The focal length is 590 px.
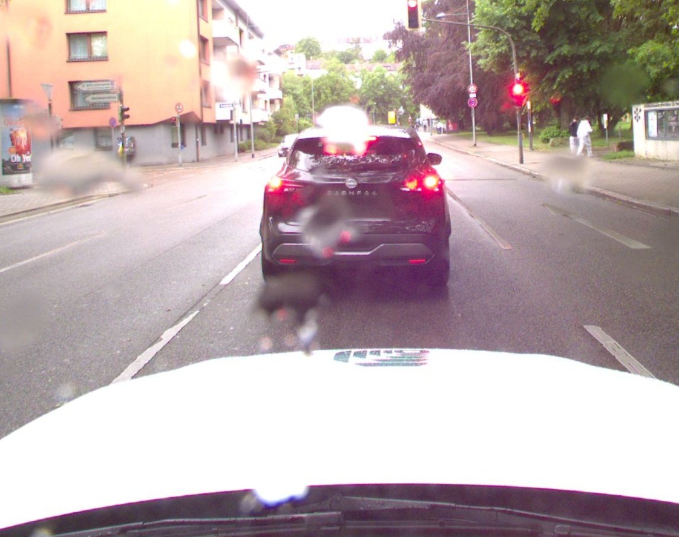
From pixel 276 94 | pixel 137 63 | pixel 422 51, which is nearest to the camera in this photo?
pixel 137 63

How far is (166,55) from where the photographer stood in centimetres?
3264

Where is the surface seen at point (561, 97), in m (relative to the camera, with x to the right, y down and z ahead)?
(12.80, -9.54, 31.86)

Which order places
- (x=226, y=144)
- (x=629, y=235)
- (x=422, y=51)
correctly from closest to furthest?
1. (x=629, y=235)
2. (x=226, y=144)
3. (x=422, y=51)

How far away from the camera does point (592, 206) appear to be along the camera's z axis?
11.0 m

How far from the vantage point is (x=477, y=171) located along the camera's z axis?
19.9 m

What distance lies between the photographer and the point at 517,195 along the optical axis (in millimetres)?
13060

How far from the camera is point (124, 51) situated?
32614 millimetres

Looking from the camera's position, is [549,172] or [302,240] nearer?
[302,240]

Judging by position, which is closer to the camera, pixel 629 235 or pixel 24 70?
pixel 629 235

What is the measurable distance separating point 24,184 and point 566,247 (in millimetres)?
20269

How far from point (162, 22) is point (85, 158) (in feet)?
29.4

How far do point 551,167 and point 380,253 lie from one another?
16217 mm

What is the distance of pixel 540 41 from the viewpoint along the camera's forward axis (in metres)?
30.4

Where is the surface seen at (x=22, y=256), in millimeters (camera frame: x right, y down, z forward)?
(-4453, -216, 8720)

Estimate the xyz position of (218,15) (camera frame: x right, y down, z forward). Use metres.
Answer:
(-9.14, -18.32, 41.24)

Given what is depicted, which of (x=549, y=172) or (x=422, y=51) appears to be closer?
(x=549, y=172)

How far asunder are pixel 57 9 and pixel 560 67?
2890cm

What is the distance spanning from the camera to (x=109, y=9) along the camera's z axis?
3206 centimetres

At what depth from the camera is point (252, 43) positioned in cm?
5245

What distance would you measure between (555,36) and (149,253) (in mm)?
29677

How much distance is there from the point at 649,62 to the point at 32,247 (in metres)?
26.5

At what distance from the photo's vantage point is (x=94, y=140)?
112ft
